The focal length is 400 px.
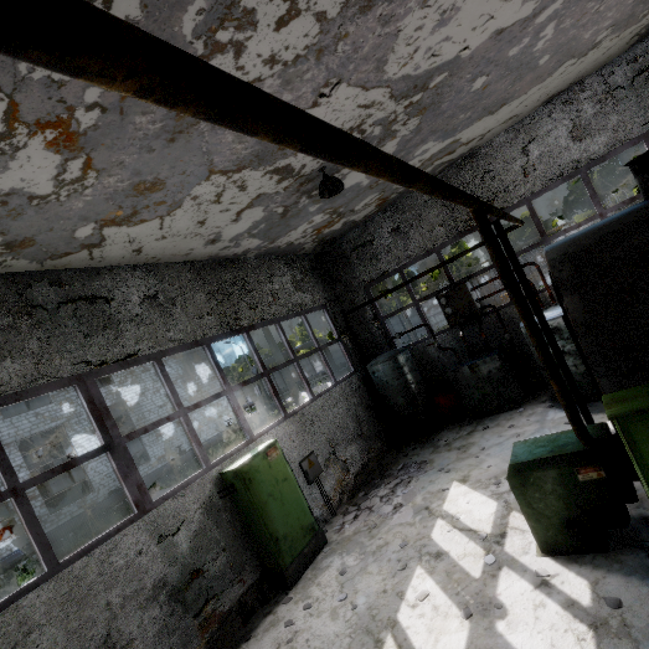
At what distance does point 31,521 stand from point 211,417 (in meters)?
32.4

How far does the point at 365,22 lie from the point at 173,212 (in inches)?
155

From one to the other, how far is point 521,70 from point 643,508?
7.70 m

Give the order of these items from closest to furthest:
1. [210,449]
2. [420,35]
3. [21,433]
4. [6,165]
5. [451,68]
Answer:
[6,165] < [420,35] < [451,68] < [21,433] < [210,449]

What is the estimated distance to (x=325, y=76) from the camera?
5294mm

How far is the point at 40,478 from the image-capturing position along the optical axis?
535cm

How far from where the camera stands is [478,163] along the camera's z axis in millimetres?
11174

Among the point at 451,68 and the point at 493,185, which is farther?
the point at 493,185

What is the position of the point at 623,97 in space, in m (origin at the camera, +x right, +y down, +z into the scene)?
(6.86, -5.16, 9.48)

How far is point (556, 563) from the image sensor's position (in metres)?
4.90

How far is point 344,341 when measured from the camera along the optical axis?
13.1m

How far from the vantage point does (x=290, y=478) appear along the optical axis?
8.19m

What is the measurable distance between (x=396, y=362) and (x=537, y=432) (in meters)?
4.32

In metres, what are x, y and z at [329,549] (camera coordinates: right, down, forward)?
(0.10, 4.63, 7.84)

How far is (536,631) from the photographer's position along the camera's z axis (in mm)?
4108

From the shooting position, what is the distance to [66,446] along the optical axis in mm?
38434

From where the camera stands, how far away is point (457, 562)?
5.75 m

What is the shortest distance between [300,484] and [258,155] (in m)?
6.87

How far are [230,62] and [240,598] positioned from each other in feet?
26.2

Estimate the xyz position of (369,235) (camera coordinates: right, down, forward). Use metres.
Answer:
(1.45, -2.83, 13.08)

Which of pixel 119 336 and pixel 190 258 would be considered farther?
pixel 190 258

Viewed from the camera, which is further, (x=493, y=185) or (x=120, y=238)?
(x=493, y=185)

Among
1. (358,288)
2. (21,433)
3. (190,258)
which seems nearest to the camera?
(190,258)
